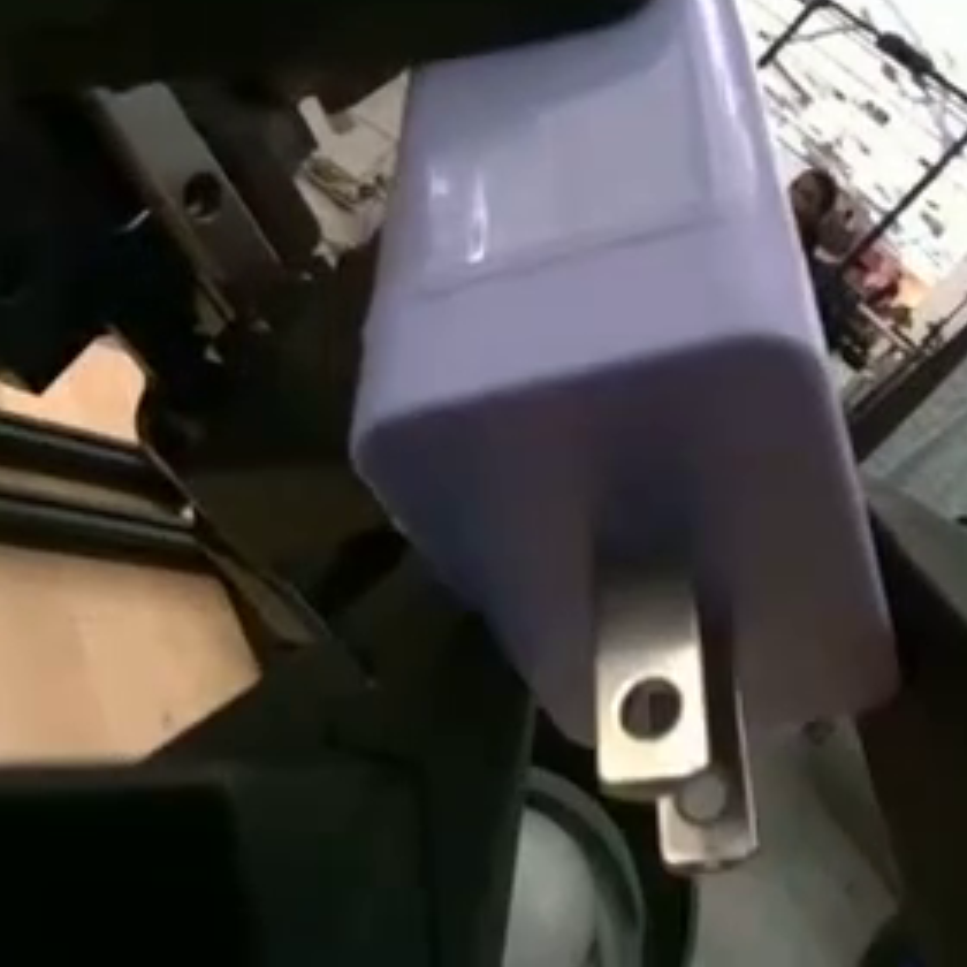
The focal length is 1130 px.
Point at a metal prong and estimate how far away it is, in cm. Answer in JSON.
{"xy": [650, 706], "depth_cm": 7.4}
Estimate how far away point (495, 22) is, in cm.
9.8
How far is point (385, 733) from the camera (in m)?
0.061
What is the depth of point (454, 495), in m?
0.073
